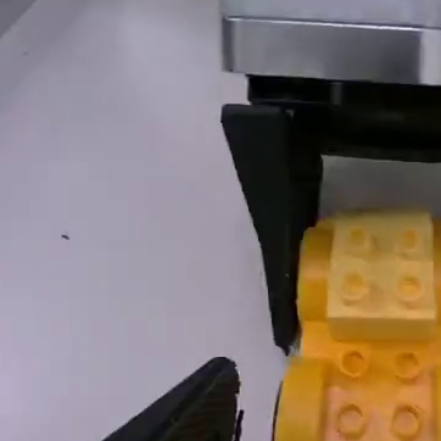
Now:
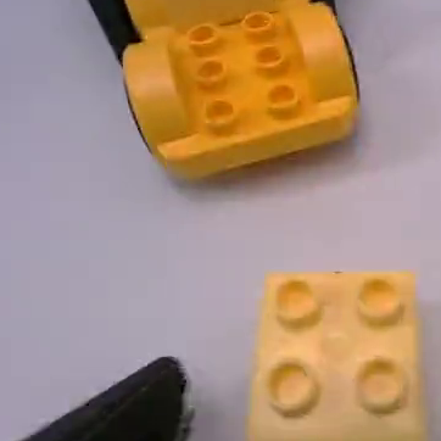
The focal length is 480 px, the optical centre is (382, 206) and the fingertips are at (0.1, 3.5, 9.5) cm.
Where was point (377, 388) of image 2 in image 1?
out of view
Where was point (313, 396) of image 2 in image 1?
out of view
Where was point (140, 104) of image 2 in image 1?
[281, 433]
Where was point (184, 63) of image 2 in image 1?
[330, 393]
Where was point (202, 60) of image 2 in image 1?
[347, 397]
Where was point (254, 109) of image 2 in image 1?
out of view
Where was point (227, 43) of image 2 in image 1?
[374, 371]
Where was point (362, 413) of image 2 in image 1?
out of view
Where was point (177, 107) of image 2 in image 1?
out of view
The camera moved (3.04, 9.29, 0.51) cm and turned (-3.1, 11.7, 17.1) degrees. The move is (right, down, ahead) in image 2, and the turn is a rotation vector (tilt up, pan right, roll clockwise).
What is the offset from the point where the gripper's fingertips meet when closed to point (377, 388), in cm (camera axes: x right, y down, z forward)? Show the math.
Match in image 1: out of view, so can't triangulate
Depth: about 8.1 cm
Right of the camera = (x - centre x) * depth / focal length = (377 - 382) * 8.1 / 480 = -0.1 cm
Down from the camera = (y - centre y) * depth / focal length = (388 - 206) * 8.1 / 480 = 3.1 cm
Offset = (right, down, depth) - fingertips = (-0.1, 3.1, 8.1) - (0.1, 3.5, 9.5) = (-0.2, -0.4, -1.4) cm
Between the fingers? yes
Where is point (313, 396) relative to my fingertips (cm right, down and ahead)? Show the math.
Match in image 1: out of view, so can't triangulate
Depth: about 7.8 cm
Right of the camera = (x - centre x) * depth / focal length = (313 - 382) * 7.8 / 480 = -1.1 cm
Down from the camera = (y - centre y) * depth / focal length = (396 - 206) * 7.8 / 480 = 3.1 cm
Offset = (right, down, depth) - fingertips = (-1.1, 3.1, 7.8) - (0.1, 3.5, 9.5) = (-1.2, -0.4, -1.7) cm
Between the fingers? maybe
